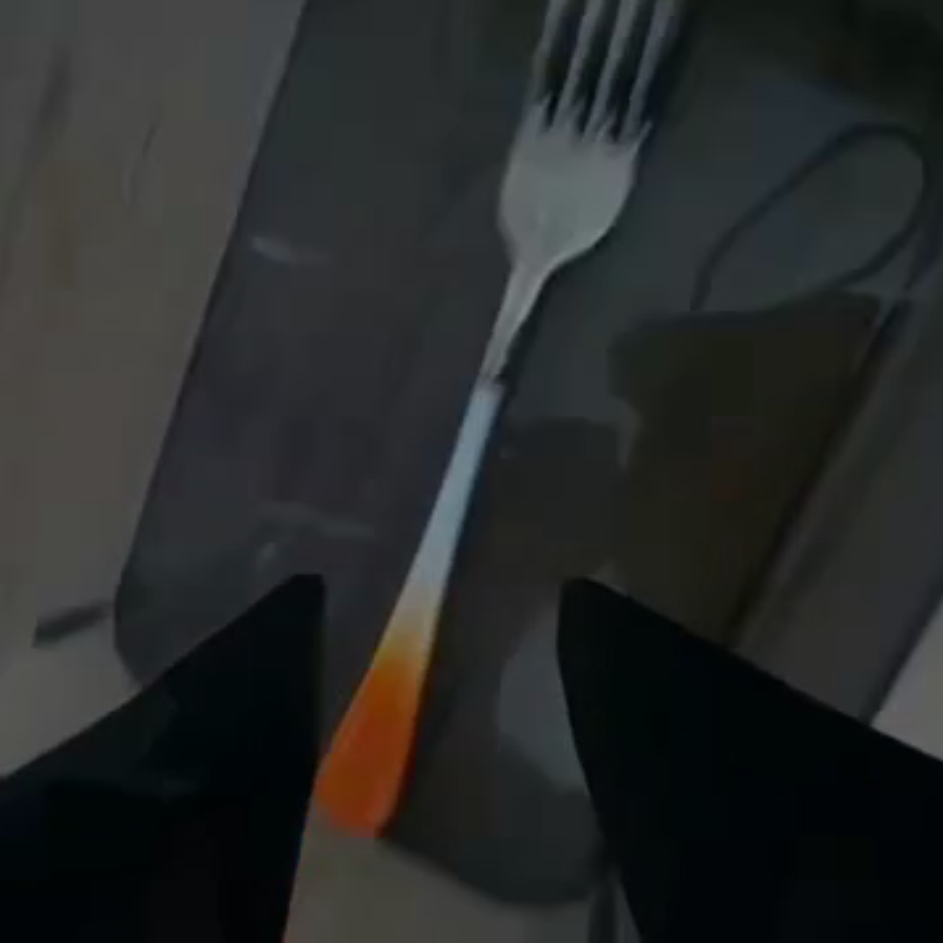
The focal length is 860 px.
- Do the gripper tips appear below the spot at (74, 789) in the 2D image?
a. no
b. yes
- a
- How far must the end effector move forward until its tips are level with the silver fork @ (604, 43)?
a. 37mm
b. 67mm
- b
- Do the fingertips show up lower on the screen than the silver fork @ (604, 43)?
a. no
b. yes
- b
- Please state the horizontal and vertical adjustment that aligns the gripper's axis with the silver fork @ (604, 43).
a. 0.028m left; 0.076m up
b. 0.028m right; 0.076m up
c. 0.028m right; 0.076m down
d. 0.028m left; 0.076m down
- b
